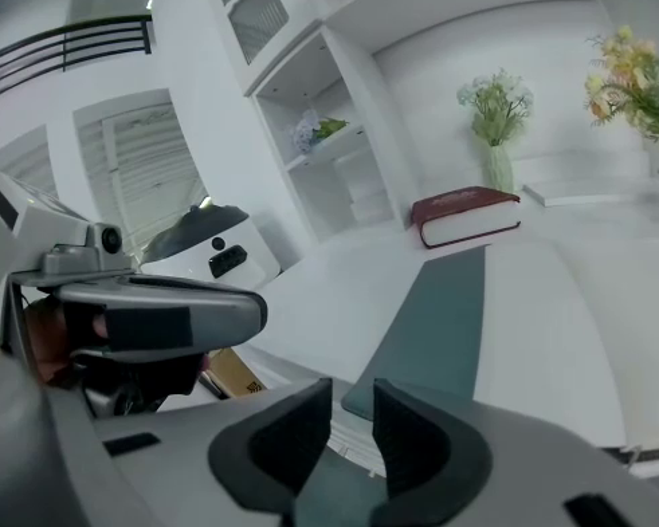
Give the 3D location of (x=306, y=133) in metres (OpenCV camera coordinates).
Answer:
(-0.056, -0.298, 0.436)

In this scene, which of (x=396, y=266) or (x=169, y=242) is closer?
(x=396, y=266)

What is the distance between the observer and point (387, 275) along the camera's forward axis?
0.275m

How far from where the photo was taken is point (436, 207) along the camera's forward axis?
33.2 cm

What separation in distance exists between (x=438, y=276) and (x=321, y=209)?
481 millimetres

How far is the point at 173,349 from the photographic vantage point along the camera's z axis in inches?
3.15

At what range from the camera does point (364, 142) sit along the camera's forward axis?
54.2 cm

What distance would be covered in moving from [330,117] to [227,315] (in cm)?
71.3

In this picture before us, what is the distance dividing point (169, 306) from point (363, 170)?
0.675 m

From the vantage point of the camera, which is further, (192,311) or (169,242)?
(169,242)

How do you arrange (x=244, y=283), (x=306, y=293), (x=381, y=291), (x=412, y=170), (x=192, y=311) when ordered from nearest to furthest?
(x=192, y=311) < (x=381, y=291) < (x=306, y=293) < (x=412, y=170) < (x=244, y=283)

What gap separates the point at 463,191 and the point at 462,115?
231 mm

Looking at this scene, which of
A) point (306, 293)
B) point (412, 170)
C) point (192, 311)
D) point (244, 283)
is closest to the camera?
point (192, 311)

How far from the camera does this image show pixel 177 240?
640 mm

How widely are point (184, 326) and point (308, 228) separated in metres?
0.541

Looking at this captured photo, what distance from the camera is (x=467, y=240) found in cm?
26.3

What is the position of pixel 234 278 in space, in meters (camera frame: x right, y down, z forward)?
(-0.368, 0.051, 0.759)

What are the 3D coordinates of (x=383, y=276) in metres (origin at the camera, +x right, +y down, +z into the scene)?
(0.074, 0.018, 0.276)

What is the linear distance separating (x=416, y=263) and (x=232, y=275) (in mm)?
695

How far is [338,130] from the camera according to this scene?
41.0 centimetres

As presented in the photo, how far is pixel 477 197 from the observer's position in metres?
0.288

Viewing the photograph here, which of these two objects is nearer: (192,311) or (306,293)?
(192,311)

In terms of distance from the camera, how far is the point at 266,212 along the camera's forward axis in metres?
1.058
